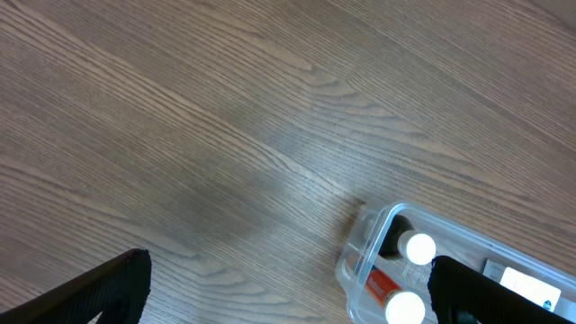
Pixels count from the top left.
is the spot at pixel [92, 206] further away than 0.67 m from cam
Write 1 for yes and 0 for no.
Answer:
0
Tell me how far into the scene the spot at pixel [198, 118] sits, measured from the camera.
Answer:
~0.368 m
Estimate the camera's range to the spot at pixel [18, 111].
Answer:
~0.344 m
